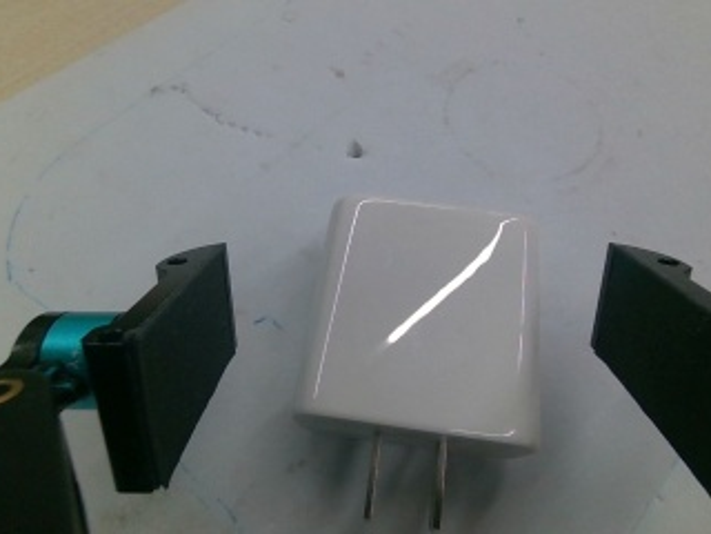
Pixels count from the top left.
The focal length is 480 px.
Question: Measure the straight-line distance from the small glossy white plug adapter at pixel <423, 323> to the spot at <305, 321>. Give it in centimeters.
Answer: Straight line: 3.5 cm.

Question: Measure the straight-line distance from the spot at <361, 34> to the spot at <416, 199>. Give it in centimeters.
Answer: Straight line: 7.0 cm.

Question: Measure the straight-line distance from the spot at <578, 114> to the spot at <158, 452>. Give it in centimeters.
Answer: Straight line: 14.9 cm.

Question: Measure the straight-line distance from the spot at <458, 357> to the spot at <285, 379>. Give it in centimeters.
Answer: Straight line: 4.3 cm.

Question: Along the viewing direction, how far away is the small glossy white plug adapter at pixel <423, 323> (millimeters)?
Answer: 99 mm.

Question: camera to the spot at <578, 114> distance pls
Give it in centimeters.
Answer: I'd say 15.1 cm.

